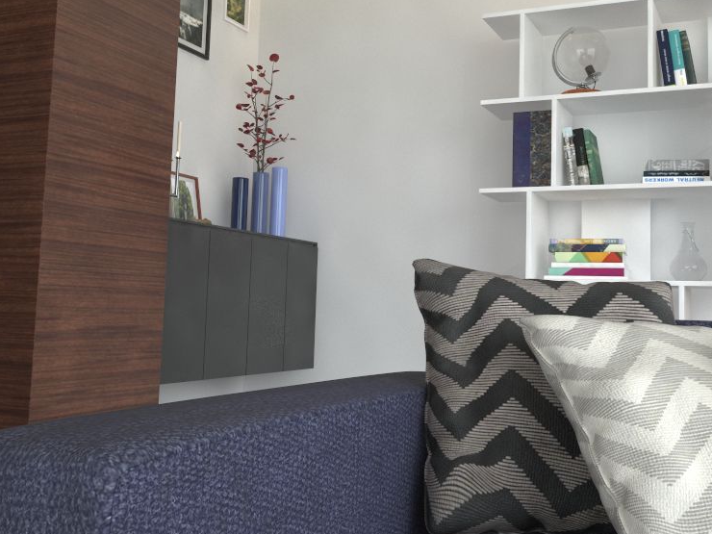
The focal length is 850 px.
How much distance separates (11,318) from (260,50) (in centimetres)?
219

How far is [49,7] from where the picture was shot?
2.50m

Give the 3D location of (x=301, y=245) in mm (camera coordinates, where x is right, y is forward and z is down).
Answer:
(-244, 3846, -97)

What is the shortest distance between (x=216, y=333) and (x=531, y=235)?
126 centimetres

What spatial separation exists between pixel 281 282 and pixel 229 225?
0.51 meters

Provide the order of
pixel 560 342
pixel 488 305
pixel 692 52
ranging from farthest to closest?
1. pixel 692 52
2. pixel 488 305
3. pixel 560 342

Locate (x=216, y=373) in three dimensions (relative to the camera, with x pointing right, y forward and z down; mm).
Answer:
(-527, 3282, 404)

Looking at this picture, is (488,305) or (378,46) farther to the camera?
(378,46)

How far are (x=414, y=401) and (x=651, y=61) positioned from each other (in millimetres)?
2351

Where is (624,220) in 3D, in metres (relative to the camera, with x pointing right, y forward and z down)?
(1.08, 3.36, -0.19)

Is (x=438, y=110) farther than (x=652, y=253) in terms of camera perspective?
Yes

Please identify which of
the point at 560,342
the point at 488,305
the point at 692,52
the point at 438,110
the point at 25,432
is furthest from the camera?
the point at 438,110

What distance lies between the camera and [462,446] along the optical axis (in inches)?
45.0

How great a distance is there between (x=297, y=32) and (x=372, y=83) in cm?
51

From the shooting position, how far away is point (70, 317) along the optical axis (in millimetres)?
2559

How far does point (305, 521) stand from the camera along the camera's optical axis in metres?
0.92

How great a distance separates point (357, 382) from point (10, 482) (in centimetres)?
56

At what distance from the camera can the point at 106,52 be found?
267cm

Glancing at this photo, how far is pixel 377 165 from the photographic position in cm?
390

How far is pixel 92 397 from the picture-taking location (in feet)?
8.68

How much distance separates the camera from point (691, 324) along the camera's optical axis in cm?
130

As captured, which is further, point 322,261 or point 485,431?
point 322,261

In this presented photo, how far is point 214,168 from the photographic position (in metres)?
3.92
